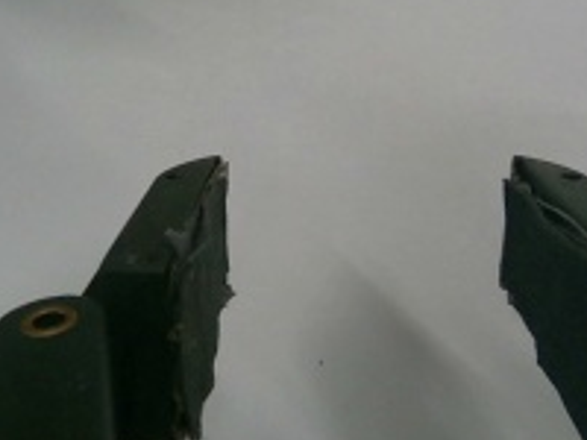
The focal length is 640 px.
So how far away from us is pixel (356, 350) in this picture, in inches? It's about 5 in away.
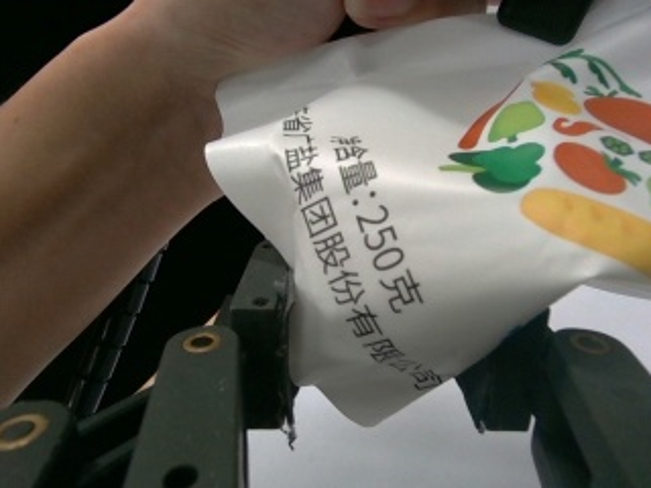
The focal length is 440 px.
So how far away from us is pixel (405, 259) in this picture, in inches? It's about 3 in away.
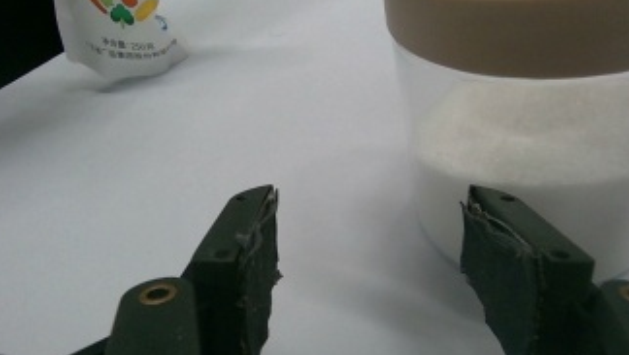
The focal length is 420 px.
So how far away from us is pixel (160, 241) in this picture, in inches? It's about 7 in away.
